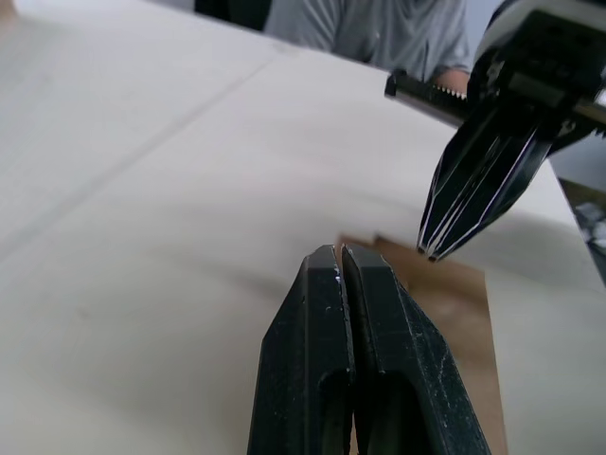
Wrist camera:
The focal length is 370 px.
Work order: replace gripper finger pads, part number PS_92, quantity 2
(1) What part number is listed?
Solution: PS_92
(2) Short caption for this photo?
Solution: Two black grippers over a white table
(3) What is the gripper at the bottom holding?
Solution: It doesn't appear to be holding anything.
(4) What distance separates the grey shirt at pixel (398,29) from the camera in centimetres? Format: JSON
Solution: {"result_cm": 84.5}
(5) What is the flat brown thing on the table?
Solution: Possibly a piece of cardboard
